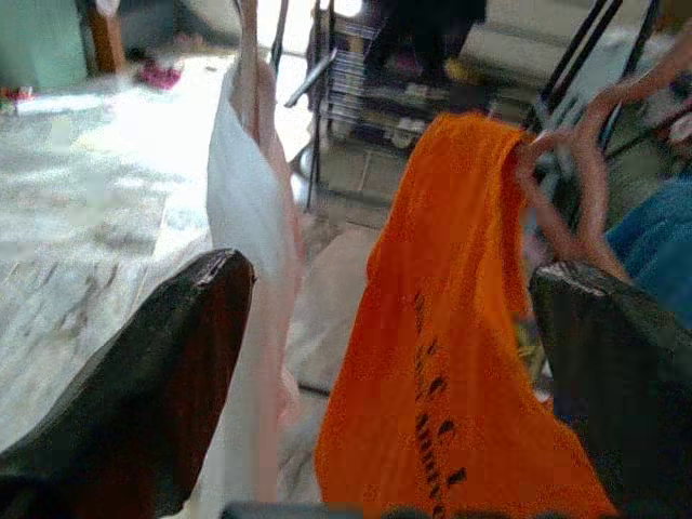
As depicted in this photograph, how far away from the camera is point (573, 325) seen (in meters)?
0.09

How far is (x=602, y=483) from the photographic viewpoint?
77 millimetres

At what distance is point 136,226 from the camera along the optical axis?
1.24m

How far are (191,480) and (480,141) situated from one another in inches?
8.57

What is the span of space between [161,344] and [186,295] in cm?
1.2

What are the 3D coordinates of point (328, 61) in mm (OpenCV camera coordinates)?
(-40, -419, 947)

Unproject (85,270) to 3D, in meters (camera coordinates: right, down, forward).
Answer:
(-0.644, 0.041, 1.077)

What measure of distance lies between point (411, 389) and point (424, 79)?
34.45 inches

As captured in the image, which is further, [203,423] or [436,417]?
[436,417]

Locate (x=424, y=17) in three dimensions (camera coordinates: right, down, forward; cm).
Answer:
(15.9, -48.2, 88.8)

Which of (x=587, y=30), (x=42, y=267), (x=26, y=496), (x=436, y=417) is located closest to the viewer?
(x=26, y=496)

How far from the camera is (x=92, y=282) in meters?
1.05

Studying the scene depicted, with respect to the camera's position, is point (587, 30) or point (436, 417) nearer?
point (436, 417)

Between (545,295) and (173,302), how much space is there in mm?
76

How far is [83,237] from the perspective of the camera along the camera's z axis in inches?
45.75

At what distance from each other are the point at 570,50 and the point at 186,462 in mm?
1077

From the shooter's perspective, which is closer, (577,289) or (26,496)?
(26,496)

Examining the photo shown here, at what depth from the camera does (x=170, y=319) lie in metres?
0.07

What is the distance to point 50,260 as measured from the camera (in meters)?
1.08

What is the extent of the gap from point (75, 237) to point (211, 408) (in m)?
1.28

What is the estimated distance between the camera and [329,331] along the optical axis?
3.460ft

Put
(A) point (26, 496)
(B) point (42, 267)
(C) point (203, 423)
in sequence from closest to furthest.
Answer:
1. (A) point (26, 496)
2. (C) point (203, 423)
3. (B) point (42, 267)

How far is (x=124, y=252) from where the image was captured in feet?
3.78
